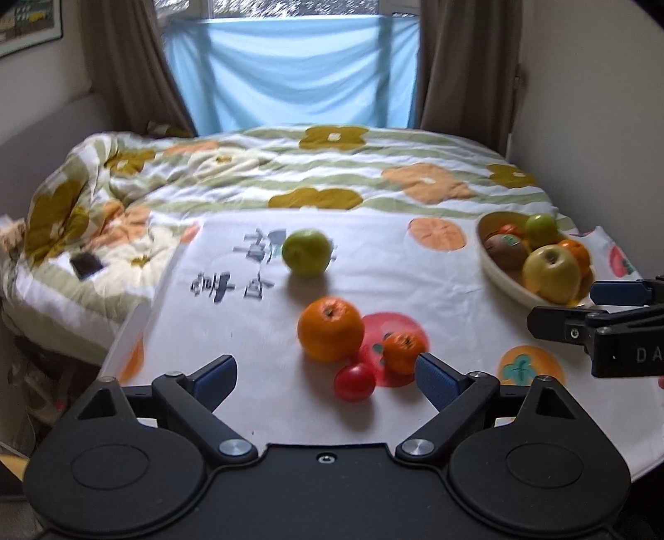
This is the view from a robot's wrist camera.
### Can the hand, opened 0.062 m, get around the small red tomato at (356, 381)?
yes

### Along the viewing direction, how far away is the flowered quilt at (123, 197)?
84.5 cm

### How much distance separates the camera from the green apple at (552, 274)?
25.8 cm

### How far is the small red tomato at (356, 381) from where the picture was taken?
22.9 cm

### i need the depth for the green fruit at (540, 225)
34.8 cm

